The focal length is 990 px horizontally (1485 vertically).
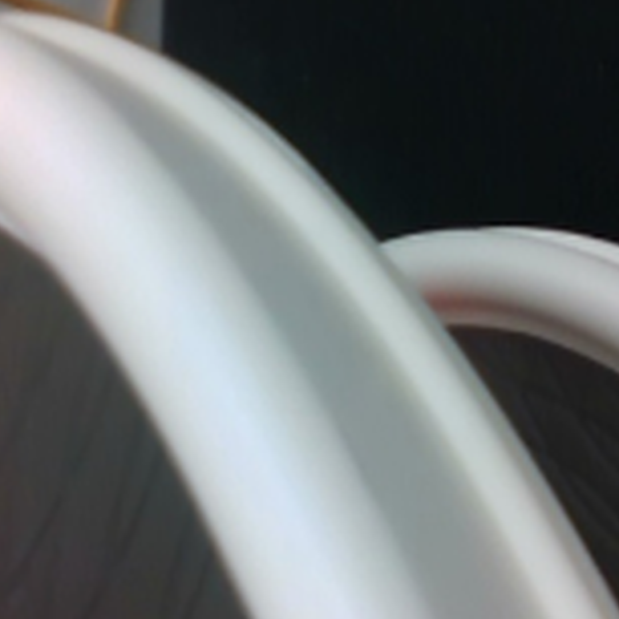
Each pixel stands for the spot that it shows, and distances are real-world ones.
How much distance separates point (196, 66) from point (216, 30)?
0.043 ft

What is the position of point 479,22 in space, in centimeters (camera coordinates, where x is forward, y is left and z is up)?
(29.0, -5.0, 5.6)

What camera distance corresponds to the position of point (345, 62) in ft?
1.06

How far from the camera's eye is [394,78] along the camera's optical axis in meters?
0.31

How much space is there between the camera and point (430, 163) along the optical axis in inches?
11.87

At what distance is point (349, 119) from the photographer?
32.2 centimetres

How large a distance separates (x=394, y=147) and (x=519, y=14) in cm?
4.9

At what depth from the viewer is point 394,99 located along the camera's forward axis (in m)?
0.31

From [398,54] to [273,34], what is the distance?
55mm

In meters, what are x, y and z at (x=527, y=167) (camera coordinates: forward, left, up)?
(0.280, -0.062, 0.027)

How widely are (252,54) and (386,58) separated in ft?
0.19

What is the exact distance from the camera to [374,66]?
316 millimetres

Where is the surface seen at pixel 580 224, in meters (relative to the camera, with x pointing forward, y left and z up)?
(0.270, -0.074, 0.015)

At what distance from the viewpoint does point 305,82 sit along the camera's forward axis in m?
0.34

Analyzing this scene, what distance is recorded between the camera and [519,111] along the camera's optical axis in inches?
11.09

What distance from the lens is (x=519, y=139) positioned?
282 millimetres

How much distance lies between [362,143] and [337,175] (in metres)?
0.01
